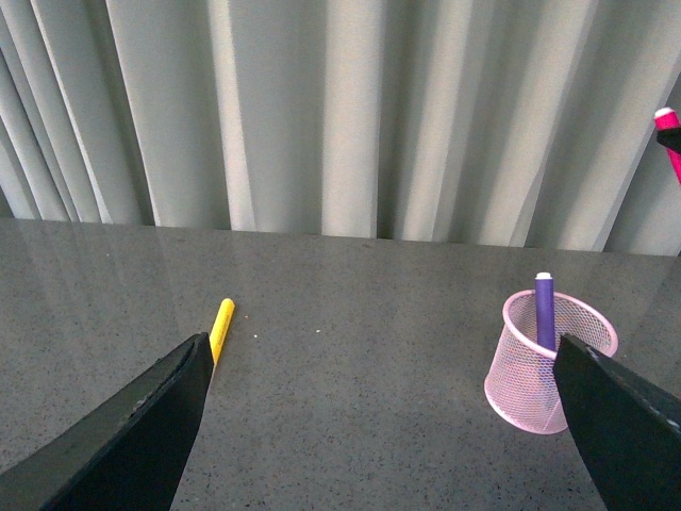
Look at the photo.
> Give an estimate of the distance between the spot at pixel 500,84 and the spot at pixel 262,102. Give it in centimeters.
roughly 32.4 centimeters
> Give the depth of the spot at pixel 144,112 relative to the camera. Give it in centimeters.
It's roughly 56.0 centimeters from the lens.
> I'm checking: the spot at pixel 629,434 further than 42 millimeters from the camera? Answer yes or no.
Yes
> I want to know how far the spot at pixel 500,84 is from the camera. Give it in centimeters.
Looks like 57.6 centimeters.
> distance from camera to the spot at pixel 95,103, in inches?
Approximately 22.6 inches.
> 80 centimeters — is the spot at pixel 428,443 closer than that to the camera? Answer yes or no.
Yes
